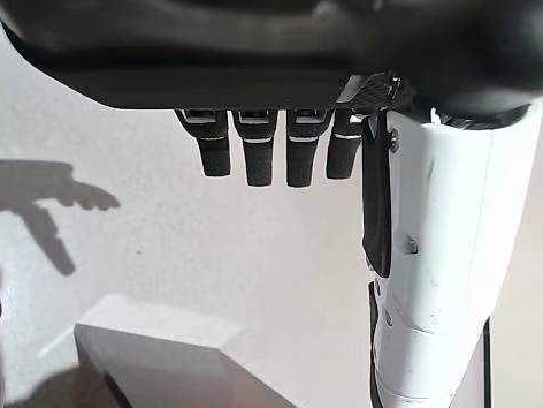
From the lens, pixel column 138, row 208 is about 60.0 centimeters away.
The distance from the camera to pixel column 334, row 257 is 93.2 centimeters.
Comparing pixel column 113, row 148 and pixel column 335, row 246, the smaller distance from the camera belongs to pixel column 113, row 148.
The distance between the lens and pixel column 64, row 285 is 51.9 centimeters.
